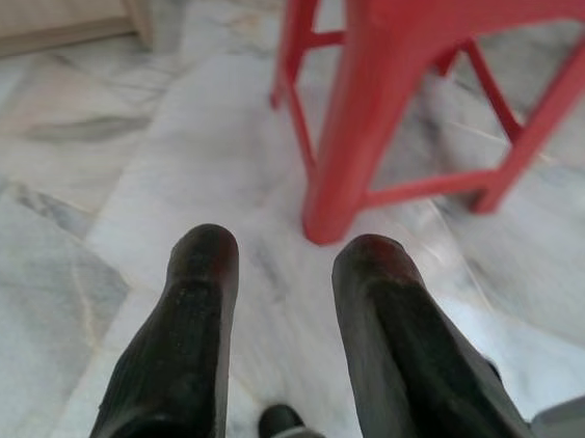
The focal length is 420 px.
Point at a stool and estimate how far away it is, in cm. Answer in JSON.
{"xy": [401, 31], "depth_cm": 34.1}
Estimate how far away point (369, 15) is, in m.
0.344
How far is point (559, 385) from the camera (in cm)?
61.6
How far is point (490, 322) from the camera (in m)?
0.654
